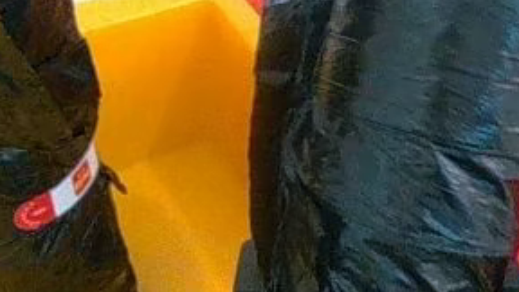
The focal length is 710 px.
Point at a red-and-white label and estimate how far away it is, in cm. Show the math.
Position in the image: (40, 211)
Opposite edges: (20, 230), (97, 162)
Size in the image = sqrt((97 - 20)**2 + (230 - 162)**2) = 103 px
True size ~ 2.4 cm
Distance = focal length * true size / size in the image = 710 * 2.4 / 103 = 16.5 cm
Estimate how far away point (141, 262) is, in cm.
25.1
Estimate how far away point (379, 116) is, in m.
0.129
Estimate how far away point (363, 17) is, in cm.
12.7
